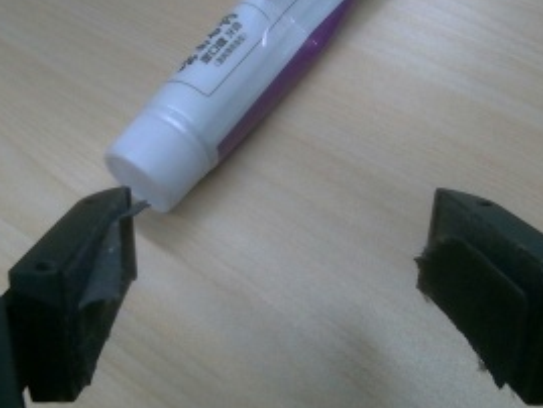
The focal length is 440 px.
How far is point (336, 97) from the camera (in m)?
0.173
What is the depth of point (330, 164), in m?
0.158
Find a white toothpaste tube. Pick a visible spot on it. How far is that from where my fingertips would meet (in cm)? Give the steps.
Where the fingertips would meet: pixel (274, 209), depth ≈ 11.2 cm
White toothpaste tube: pixel (257, 55), depth ≈ 14.8 cm
Ahead = object depth - fingertip depth = 14.8 - 11.2 = 3.6 cm
Right of the fingertips ≈ -0.3 cm
Down from the fingertips ≈ -5.0 cm
Straight-line distance = √(ahead² + right² + down²) = √(3.6² + (-0.3)² + (-5.0)²) = 6.2 cm
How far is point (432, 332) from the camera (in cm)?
12.8
